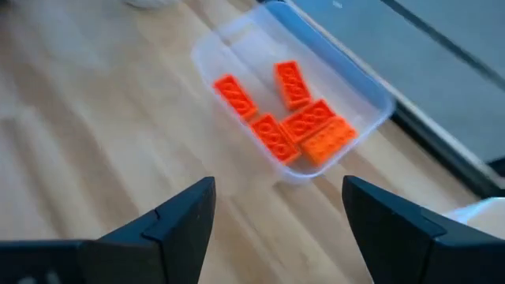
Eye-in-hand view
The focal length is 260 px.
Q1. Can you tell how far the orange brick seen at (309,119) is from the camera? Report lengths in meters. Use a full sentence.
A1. Looking through the camera, the orange brick seen at (309,119) is about 0.324 m away.

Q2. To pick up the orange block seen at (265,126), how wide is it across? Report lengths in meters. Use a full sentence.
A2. A gripper closing on the orange block seen at (265,126) needs an opening of about 0.026 m.

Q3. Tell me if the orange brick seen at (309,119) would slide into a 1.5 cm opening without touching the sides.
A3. no

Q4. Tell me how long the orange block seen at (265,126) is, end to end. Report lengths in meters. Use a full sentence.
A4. The span of the orange block seen at (265,126) along its longest direction is 0.065 m.

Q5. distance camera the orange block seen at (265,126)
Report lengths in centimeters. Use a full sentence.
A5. The orange block seen at (265,126) appears at a camera distance of 31.2 cm.

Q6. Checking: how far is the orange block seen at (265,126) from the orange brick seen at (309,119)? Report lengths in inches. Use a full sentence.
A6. The 3D distance between the orange block seen at (265,126) and the orange brick seen at (309,119) comes to 2.3 in.

